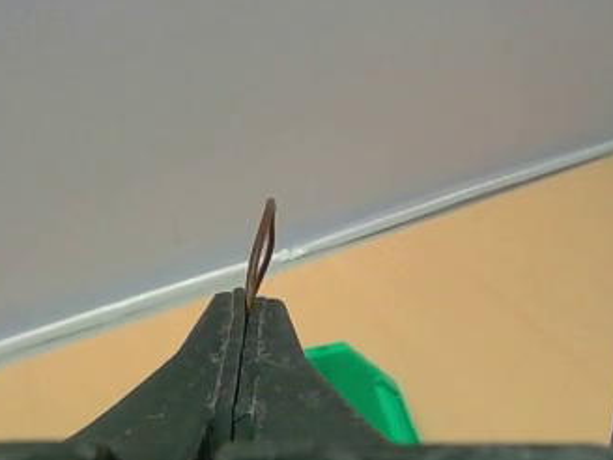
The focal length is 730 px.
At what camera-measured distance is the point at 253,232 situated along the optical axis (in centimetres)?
73.9

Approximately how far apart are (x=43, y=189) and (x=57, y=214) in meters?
0.027

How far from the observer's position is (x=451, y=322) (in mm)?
652

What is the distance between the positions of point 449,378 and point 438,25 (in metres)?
0.342

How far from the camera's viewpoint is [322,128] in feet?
2.344

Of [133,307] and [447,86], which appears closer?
[133,307]

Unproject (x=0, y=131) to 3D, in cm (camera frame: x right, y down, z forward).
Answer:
(-24.3, -7.8, 57.0)

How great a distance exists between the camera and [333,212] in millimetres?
776

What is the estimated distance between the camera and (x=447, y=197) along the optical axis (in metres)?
0.826

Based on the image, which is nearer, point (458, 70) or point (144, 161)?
point (144, 161)

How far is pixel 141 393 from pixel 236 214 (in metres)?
0.628

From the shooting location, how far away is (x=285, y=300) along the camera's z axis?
68.9 centimetres

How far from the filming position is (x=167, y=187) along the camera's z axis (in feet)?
2.187

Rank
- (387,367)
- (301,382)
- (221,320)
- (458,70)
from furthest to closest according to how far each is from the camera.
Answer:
(458,70) > (387,367) > (221,320) > (301,382)

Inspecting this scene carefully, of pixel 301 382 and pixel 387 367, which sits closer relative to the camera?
pixel 301 382

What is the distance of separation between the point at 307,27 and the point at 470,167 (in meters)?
0.284

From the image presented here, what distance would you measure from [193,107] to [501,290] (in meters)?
0.327

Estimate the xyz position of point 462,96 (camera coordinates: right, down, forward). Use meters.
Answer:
(0.164, -0.141, 0.777)

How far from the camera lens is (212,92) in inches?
25.18

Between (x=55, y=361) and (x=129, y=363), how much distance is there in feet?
0.225

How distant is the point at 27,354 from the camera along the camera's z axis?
64.7cm

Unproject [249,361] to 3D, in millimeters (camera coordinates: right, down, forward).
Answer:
(-8, 19, 105)

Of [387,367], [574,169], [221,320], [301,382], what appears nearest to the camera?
[301,382]
